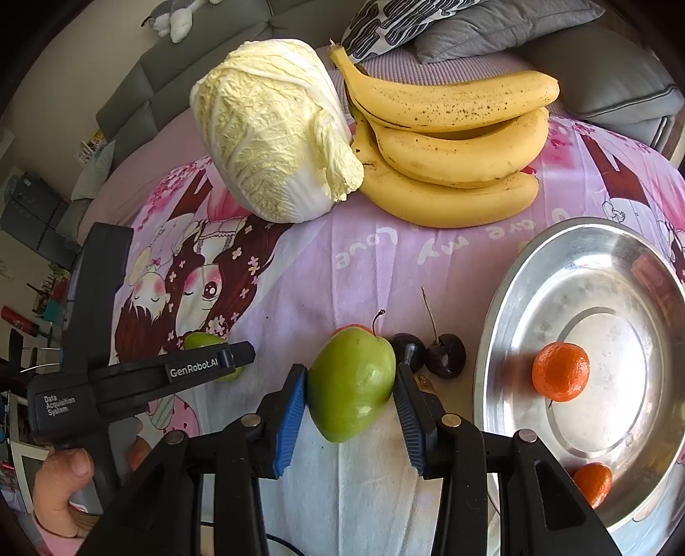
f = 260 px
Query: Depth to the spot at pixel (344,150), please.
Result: 13.8 cm.
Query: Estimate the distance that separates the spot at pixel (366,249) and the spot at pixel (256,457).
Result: 17.5 cm.
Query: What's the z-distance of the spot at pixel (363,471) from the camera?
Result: 15.3 cm.
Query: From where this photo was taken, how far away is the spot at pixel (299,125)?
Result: 13.1 cm.
